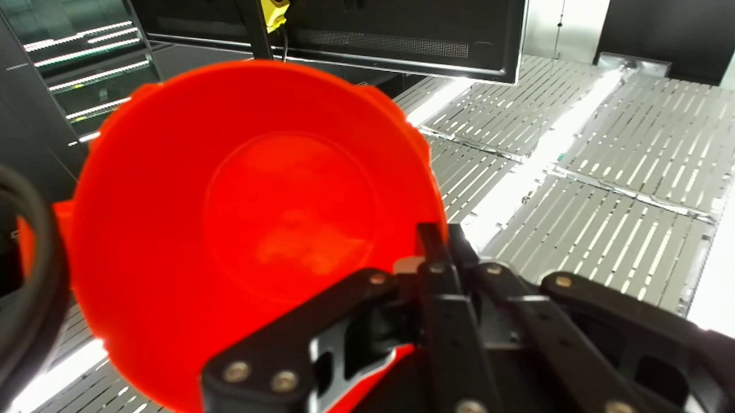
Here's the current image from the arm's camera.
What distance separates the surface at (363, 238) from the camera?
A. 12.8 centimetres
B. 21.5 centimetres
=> B.
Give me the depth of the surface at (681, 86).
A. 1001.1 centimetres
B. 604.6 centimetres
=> B.
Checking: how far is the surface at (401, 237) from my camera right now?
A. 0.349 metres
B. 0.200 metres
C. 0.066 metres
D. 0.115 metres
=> B.
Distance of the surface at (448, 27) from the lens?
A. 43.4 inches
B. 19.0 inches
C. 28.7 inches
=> A.
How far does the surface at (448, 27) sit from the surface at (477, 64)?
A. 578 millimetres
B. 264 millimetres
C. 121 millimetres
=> C.
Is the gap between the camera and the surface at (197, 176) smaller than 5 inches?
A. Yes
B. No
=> B.
